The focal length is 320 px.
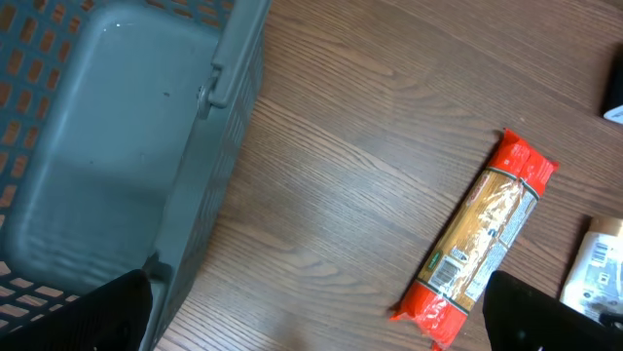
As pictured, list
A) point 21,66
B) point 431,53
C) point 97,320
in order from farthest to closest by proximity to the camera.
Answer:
point 431,53, point 21,66, point 97,320

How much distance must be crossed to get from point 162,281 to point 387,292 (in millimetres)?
345

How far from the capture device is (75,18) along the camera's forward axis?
0.39 m

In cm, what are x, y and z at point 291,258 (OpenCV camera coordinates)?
(-2.9, 11.1, 42.8)

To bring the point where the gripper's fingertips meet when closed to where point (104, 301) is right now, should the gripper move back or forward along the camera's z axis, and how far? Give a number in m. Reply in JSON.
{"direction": "back", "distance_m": 0.023}

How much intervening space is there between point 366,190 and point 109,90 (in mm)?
367

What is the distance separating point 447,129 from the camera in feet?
1.47

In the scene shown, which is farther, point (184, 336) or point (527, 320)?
point (184, 336)

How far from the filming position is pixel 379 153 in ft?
1.45

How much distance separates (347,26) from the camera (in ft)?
1.47

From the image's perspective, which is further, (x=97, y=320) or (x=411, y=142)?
(x=411, y=142)

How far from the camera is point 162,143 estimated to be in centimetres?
41.1

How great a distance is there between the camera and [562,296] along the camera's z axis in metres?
0.45

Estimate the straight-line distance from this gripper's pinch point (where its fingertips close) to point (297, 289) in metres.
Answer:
0.35

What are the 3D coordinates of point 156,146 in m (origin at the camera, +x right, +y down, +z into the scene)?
(-0.204, -0.039, 0.410)

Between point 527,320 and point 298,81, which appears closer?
point 527,320

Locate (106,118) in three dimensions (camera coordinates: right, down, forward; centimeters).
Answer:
(-26.9, -7.6, 40.9)

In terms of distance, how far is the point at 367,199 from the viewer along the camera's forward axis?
0.44m

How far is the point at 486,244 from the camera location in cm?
40.4

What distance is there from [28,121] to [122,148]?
3.89 inches

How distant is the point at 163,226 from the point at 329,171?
29.7 centimetres

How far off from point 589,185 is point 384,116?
1.050 ft

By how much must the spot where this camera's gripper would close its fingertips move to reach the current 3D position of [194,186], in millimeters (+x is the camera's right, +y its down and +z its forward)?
(-60, -29, 66)

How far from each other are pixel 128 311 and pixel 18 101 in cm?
40.2

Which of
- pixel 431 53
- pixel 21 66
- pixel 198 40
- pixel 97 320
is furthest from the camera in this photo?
pixel 431 53

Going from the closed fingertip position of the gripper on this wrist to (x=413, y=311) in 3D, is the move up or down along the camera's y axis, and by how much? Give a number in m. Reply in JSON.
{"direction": "down", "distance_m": 0.139}

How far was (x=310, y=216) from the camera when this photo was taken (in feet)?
1.42
